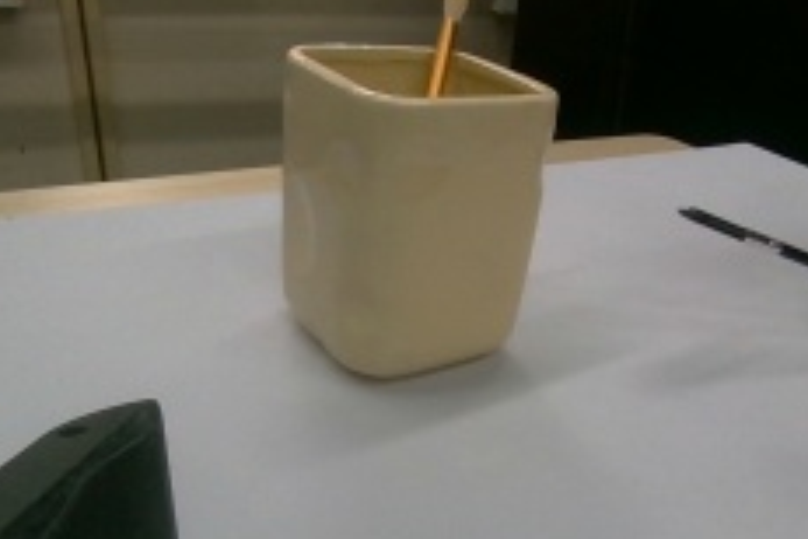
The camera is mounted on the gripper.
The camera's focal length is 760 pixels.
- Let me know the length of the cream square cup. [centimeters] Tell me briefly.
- Somewhere around 13.6 centimeters.
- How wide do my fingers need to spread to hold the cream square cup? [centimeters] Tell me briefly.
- Close to 9.6 centimeters.
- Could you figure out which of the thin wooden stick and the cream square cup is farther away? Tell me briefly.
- The thin wooden stick lies farther out.
